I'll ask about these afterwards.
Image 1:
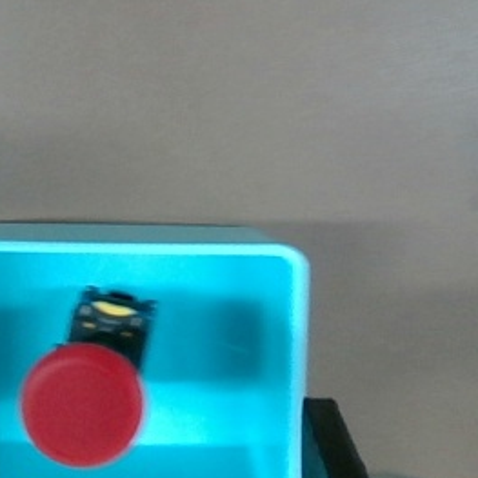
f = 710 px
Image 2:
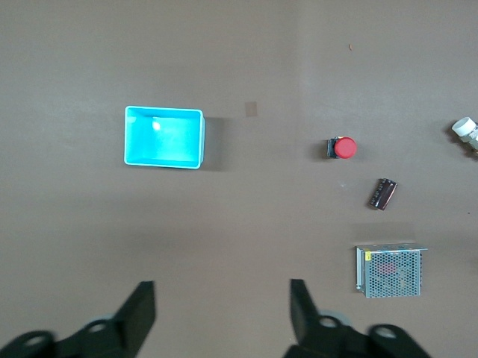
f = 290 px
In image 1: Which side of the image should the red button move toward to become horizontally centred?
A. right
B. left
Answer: A.
